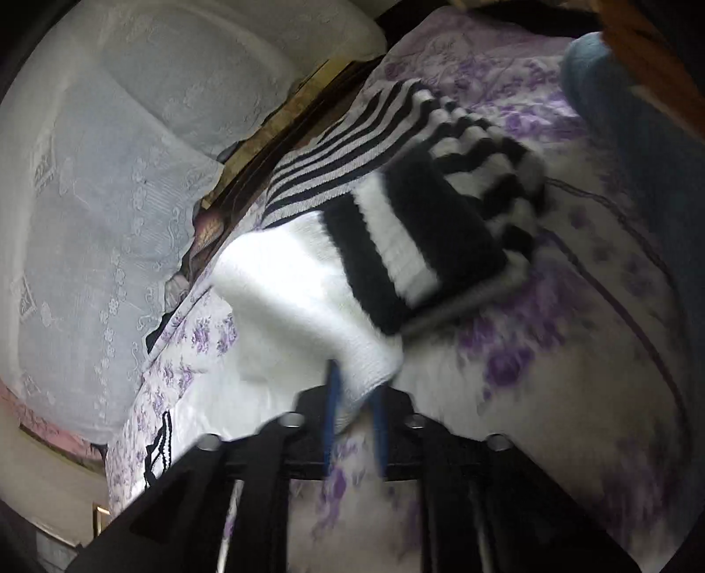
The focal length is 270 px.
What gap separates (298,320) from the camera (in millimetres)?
107

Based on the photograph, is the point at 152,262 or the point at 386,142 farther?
the point at 152,262

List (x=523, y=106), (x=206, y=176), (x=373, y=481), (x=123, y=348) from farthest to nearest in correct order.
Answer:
(x=123, y=348)
(x=206, y=176)
(x=523, y=106)
(x=373, y=481)

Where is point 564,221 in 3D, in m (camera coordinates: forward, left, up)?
(0.095, -0.098, 0.037)

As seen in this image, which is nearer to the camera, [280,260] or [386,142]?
[280,260]

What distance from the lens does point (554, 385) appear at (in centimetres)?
7.6

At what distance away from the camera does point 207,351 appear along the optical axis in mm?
314

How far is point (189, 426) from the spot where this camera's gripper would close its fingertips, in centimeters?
26.7

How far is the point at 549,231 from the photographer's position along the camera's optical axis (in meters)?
0.100

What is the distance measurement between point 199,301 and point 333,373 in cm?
35.2

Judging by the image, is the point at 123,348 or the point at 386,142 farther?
the point at 123,348

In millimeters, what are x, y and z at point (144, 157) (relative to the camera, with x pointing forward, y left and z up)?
(352, 408, 276)

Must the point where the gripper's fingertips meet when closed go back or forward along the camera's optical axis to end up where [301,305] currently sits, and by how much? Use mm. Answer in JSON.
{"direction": "back", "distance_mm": 21}

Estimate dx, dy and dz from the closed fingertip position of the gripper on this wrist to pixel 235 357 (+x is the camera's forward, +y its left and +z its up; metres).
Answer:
(0.122, 0.121, -0.022)

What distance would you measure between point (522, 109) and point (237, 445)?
0.253 metres

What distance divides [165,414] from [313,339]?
0.426 metres

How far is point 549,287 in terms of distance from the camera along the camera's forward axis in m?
0.093

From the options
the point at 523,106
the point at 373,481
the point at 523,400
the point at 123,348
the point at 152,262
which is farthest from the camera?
the point at 123,348

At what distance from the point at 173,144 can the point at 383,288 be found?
1.668 ft

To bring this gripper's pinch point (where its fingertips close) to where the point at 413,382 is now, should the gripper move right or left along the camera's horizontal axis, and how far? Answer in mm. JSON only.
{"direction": "right", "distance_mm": 26}

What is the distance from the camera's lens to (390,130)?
0.161 meters

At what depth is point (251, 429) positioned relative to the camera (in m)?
0.174

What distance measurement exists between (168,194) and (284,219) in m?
0.419

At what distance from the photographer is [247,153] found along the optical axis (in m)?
0.443

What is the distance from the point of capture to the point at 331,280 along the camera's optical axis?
0.112 meters

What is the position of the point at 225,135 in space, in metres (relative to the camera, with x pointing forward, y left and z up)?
(0.392, 0.238, 0.302)

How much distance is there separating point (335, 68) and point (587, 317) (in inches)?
22.44
